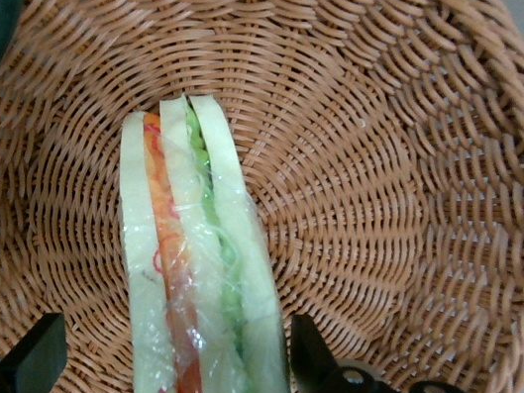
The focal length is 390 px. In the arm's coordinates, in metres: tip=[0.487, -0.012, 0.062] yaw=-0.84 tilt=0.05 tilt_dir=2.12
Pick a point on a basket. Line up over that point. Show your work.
Basket: at (366, 151)
Spot straight below the gripper: (181, 320)
Offset right in the image: about 0.091 m
Offset up in the image: about 0.069 m
Image right, in the arm's axes = (cos(yaw), sin(yaw)) = (cos(-0.84), sin(-0.84)) = (0.667, -0.745)
Image up, in the arm's axes = (-sin(yaw), cos(yaw)) = (0.745, 0.667)
Move = offset right * image right + offset up * image up = 0.091 * (0.667, -0.745) + 0.069 * (0.745, 0.667) = (0.112, -0.022) m
Target = tip + move = (0.487, -0.012) + (0.112, -0.022) = (0.599, -0.034) m
Length of the move = sqrt(0.112^2 + (-0.022)^2) = 0.114 m
Lined up before the move (within 0.02 m)? 0.114 >= 0.02, so no
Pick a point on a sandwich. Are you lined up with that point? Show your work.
Sandwich: at (192, 281)
Spot straight below the gripper: (181, 320)
Offset right in the image: about 0.008 m
Offset up in the image: about 0.030 m
Image right, in the arm's axes = (cos(yaw), sin(yaw)) = (cos(-0.84), sin(-0.84)) = (0.667, -0.745)
Image up, in the arm's axes = (-sin(yaw), cos(yaw)) = (0.745, 0.667)
Move = offset right * image right + offset up * image up = 0.008 * (0.667, -0.745) + 0.030 * (0.745, 0.667) = (0.028, 0.014) m
Target = tip + move = (0.487, -0.012) + (0.028, 0.014) = (0.515, 0.002) m
Length of the move = sqrt(0.028^2 + 0.014^2) = 0.031 m
Lined up (within 0.02 m)? 0.031 >= 0.02, so no
